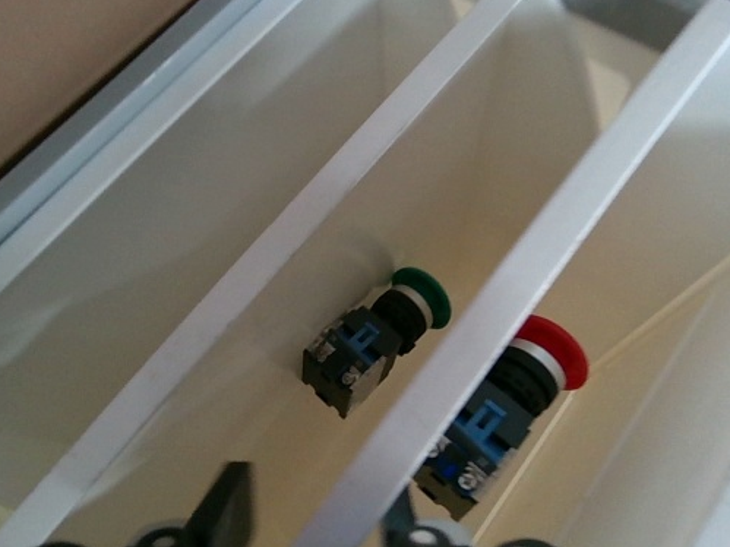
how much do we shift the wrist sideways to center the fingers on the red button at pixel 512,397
7.5 cm right or so.
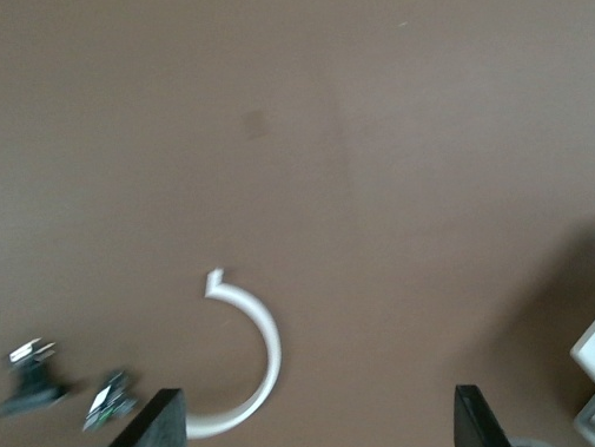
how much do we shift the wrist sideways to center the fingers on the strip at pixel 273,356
7.8 cm left or so.
